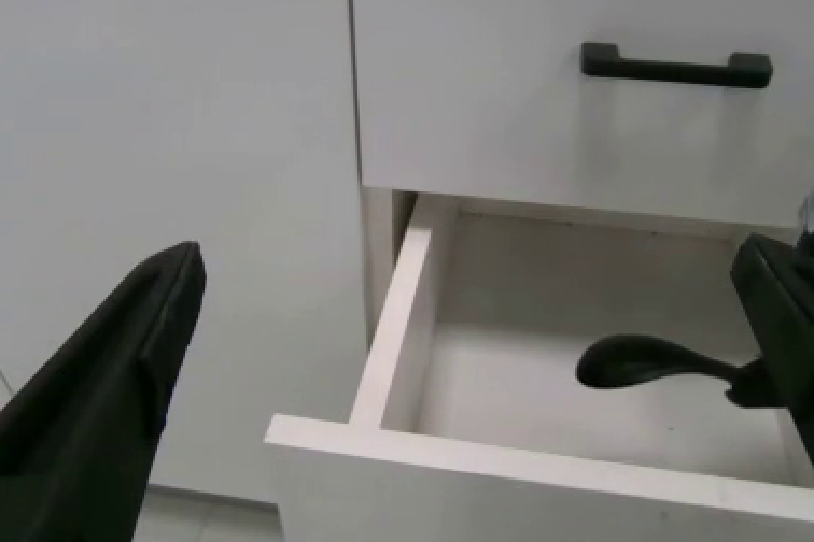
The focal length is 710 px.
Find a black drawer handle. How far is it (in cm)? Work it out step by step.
Location: (750, 69)
Edges: (581, 59), (772, 72)
Apparent size = √((772 − 581)² + (72 − 59)²) = 191 px
Actual size ≈ 10.1 cm
Distance = focal length × actual size ÷ apparent size = 710 × 10.1 ÷ 191 = 37.5 cm
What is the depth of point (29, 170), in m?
0.517
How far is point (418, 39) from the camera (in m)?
0.411
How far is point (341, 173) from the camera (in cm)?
47.6
